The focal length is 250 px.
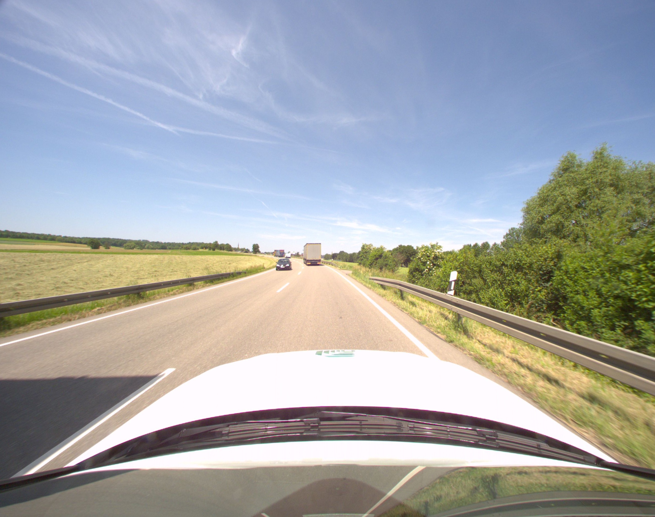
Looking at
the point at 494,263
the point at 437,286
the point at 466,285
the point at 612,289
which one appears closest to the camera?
the point at 612,289

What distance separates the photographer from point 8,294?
7.52 ft

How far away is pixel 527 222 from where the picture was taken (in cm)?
2959

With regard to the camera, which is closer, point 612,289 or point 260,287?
point 612,289

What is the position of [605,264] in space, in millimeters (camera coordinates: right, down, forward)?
(7236, 197, 6499)

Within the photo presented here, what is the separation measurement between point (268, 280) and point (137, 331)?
473 inches

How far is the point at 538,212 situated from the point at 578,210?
3.22 meters

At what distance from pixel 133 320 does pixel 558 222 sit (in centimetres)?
3445

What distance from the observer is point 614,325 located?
607cm

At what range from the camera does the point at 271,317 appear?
251 inches

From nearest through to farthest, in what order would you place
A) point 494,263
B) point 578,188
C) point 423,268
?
point 494,263 < point 423,268 < point 578,188

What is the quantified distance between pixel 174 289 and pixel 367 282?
984 cm

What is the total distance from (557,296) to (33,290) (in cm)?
1147

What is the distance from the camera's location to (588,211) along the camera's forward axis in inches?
923

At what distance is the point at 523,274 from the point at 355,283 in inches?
308

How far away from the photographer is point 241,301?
910 centimetres

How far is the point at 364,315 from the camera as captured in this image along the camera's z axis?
21.4 ft

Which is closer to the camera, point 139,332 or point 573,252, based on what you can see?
point 139,332

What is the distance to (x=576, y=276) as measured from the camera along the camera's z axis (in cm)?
702

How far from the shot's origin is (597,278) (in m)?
6.64

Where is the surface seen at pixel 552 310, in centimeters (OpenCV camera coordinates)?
(732, 174, 814)

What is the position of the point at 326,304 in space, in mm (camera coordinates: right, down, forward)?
(-198, 1514, 7987)
